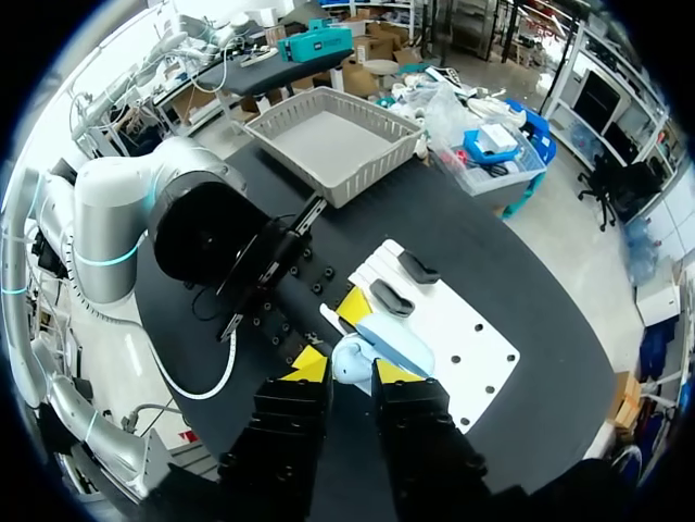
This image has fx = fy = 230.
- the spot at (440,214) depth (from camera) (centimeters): 38.7
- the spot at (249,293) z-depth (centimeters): 14.5
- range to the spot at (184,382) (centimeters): 30.7
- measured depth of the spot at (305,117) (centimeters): 51.6
